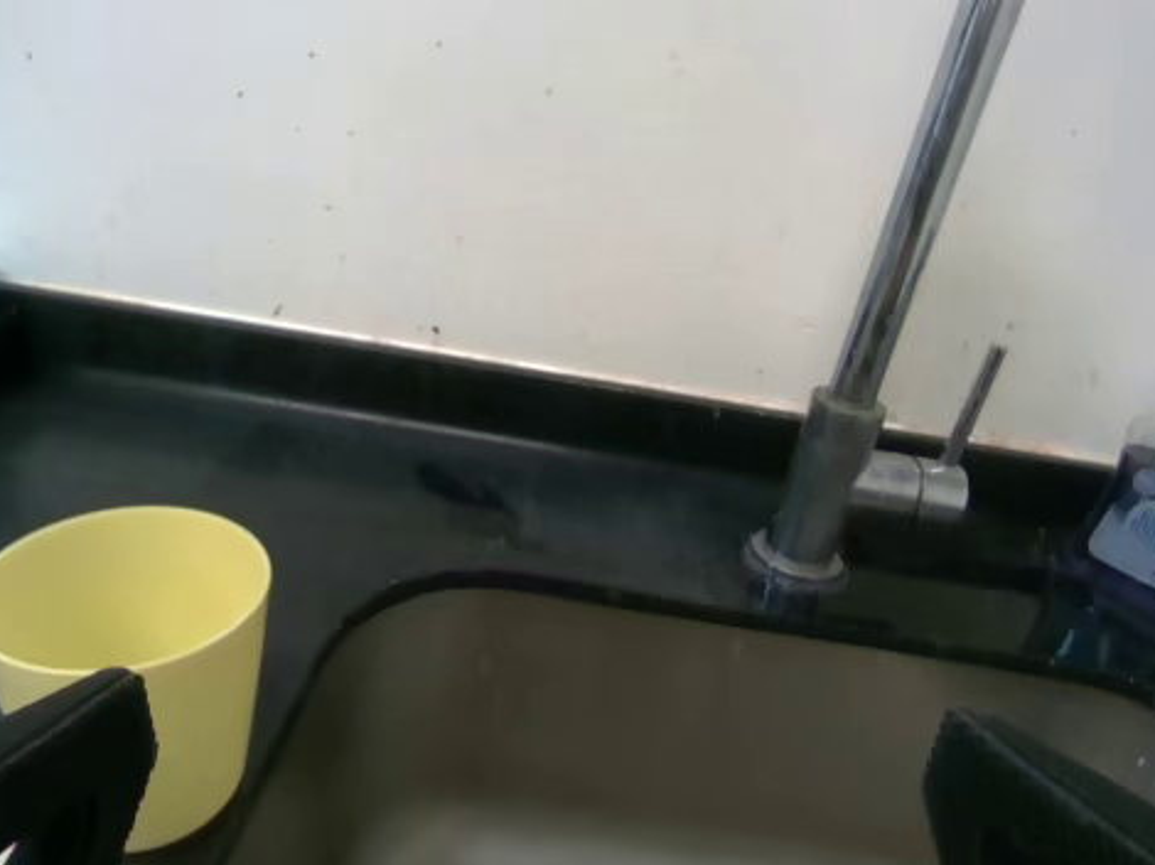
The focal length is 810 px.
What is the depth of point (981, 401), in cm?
40.0
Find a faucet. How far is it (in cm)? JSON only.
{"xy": [846, 475], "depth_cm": 39.5}
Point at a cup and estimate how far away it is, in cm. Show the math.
Pixel: (131, 588)
Opposite edges: (44, 529), (244, 753)
Size in pixels = sqrt((244 - 44)^2 + (753 - 529)^2) = 300 px
Real size: about 9.2 cm
Depth = focal length * real size / size in pixels = 810 * 9.2 / 300 = 24.8 cm
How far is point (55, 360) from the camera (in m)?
0.51
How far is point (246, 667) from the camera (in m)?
0.24
